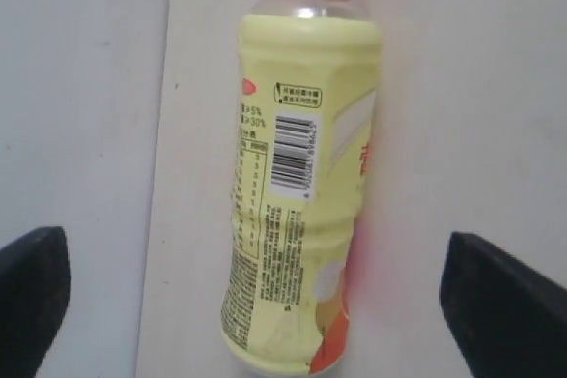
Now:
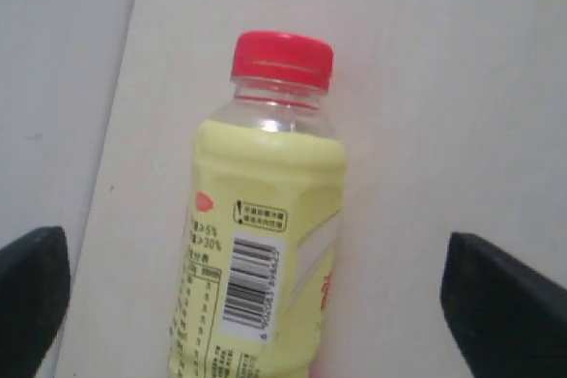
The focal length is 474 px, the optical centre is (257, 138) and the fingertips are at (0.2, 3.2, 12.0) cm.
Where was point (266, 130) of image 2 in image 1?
[299, 18]
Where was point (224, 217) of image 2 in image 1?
[266, 98]
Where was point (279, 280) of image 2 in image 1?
[317, 149]
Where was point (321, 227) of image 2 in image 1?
[357, 102]
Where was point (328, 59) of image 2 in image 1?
out of view
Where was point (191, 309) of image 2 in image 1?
[245, 177]
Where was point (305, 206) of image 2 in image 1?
[339, 84]
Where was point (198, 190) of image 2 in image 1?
[243, 77]
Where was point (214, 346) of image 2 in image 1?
[266, 205]
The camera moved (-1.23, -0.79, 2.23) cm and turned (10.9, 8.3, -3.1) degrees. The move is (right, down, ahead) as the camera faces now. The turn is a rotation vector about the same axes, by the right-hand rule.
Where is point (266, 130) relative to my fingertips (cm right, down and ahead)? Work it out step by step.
In image 1: (299, 18)
Lens distortion: small
Corrected for the turn = (299, 18) rotated by (-10.9, -8.3, 3.1) degrees = (234, 111)
Shift in x = 234 - 266 = -32 px
Pixels from centre = 234 - 257 = -23 px
Depth = (focal length * move right - pixels from centre * move ahead) / shift = (474 * (-1.23) - (-23) * 2.23) / (-32) = (-583.02 - (-51.29)) / (-32) = -531.73 / (-32) = 16.6 cm
Right of the camera = (x - centre x) * depth / focal length = (266 - 257) * 16.6 / 474 = 0.3 cm
Down from the camera = (y - centre y) * depth / focal length = (130 - 138) * 16.6 / 474 = -0.3 cm
Offset = (right, down, depth) - fingertips = (0.3, -0.3, 16.6) - (0.2, 3.2, 12.0) = (0.1, -3.5, 4.6) cm
Between the fingers? no
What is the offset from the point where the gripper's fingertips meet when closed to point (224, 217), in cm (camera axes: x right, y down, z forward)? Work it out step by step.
In image 1: (266, 98)
Lens distortion: small
Corrected for the turn = (266, 98) rotated by (-10.9, -8.3, 3.1) degrees = (197, 187)
Shift in y = 187 - 217 = -30 px
Pixels from centre = 187 - 138 = 49 px
Depth = (focal length * move down - pixels from centre * move ahead) / shift = (474 * (-0.79) - 49 * 2.23) / (-30) = (-374.46 - 109.27) / (-30) = -483.73 / (-30) = 16.1 cm
Right of the camera = (x - centre x) * depth / focal length = (224 - 257) * 16.1 / 474 = -1.1 cm
Down from the camera = (y - centre y) * depth / focal length = (217 - 138) * 16.1 / 474 = 2.7 cm
Offset = (right, down, depth) - fingertips = (-1.1, 2.7, 16.1) - (0.2, 3.2, 12.0) = (-1.3, -0.5, 4.1) cm
Between the fingers? no
